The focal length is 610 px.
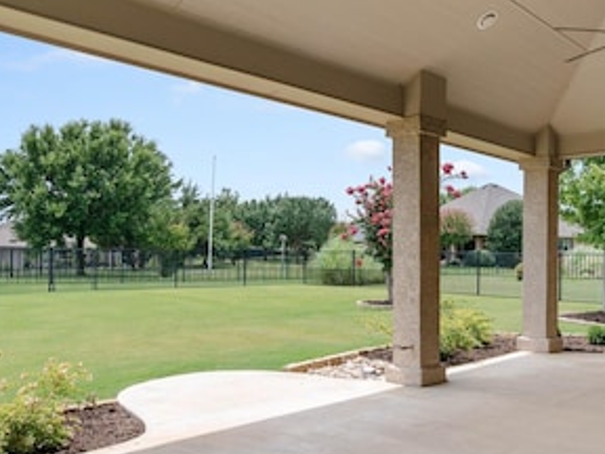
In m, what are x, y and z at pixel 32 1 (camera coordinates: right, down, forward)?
(-1.63, -1.37, 3.93)

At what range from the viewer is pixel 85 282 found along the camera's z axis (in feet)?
62.9

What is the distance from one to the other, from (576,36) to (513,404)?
392cm

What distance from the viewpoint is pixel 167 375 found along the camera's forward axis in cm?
716

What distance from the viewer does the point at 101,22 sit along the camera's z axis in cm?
423

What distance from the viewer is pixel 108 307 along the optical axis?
13.2 meters

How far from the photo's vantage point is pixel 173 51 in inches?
182

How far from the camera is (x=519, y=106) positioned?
754cm

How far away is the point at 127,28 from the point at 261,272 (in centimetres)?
1842

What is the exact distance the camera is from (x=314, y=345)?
363 inches

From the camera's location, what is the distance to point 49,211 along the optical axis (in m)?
25.2

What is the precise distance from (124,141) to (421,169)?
23.0m

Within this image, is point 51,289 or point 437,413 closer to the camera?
point 437,413

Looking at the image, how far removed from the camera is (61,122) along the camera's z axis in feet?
87.8

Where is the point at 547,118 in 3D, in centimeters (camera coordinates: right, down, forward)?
(335, -146, 810)

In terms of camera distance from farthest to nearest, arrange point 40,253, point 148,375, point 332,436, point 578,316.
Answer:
point 40,253
point 578,316
point 148,375
point 332,436

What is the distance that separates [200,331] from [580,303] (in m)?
10.4

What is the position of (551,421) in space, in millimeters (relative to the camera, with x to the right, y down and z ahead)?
(2084, 1623, 4894)

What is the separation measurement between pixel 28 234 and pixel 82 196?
2.66 m

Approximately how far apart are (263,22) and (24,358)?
5354 millimetres

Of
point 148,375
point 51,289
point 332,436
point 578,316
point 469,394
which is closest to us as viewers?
point 332,436

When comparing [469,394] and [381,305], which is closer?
[469,394]
